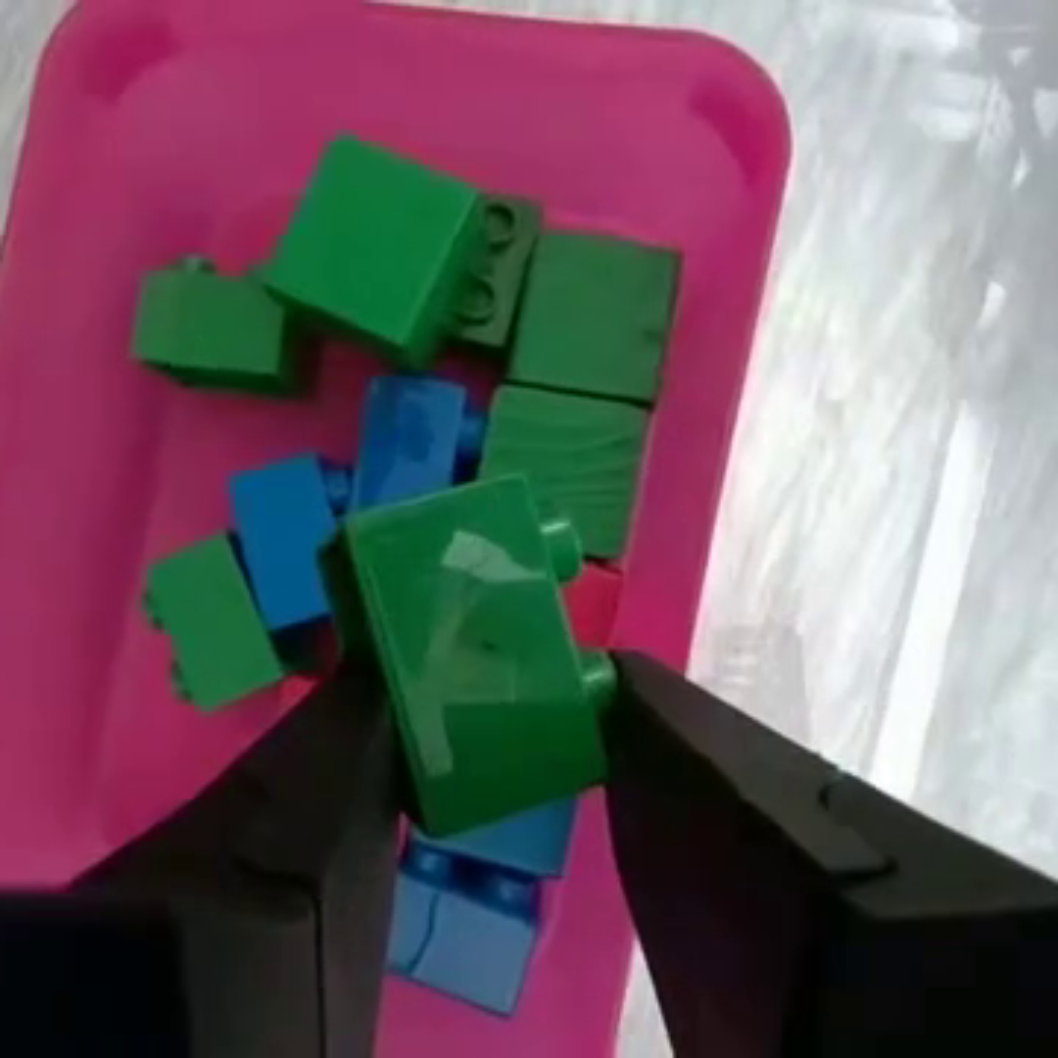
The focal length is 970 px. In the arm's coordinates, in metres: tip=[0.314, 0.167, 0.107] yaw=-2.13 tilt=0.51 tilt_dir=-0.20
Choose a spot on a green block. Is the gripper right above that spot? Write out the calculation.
Green block: pixel (480, 648)
Going straight down, the gripper lands at: (496, 693)
Offset right in the picture ≈ 0.000 m
Offset up in the picture ≈ 0.005 m
Picture right, in the arm's axes = (cos(yaw), sin(yaw)) = (cos(-2.13), sin(-2.13)) = (-0.531, -0.848)
Picture up, in the arm's axes = (-sin(yaw), cos(yaw)) = (0.848, -0.531)
Move = offset right × picture right + offset up × picture up = 0.000 × (-0.531, -0.848) + 0.005 × (0.848, -0.531) = (0.004, -0.003) m
Goal = tip + move = (0.314, 0.167) + (0.004, -0.003) = (0.318, 0.164) m
Distance to move = √(0.004² + (-0.003)²) = 0.005 m
Lined up (within 0.02 m)? 0.005 < 0.02, so yes
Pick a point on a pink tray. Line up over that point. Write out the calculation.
Pink tray: pixel (57, 589)
Going straight down, the gripper lands at: (496, 693)
Offset right in the picture ≈ -0.105 m
Offset up in the picture ≈ 0.017 m
Picture right, in the arm's axes = (cos(yaw), sin(yaw)) = (cos(-2.13), sin(-2.13)) = (-0.531, -0.848)
Picture up, in the arm's axes = (-sin(yaw), cos(yaw)) = (0.848, -0.531)
Move = offset right × picture right + offset up × picture up = -0.105 × (-0.531, -0.848) + 0.017 × (0.848, -0.531) = (0.070, 0.080) m
Goal = tip + move = (0.314, 0.167) + (0.070, 0.080) = (0.384, 0.247) m
Distance to move = √(0.070² + 0.080²) = 0.106 m
Lined up to begin with (within 0.02 m)? 0.106 ≥ 0.02, so no
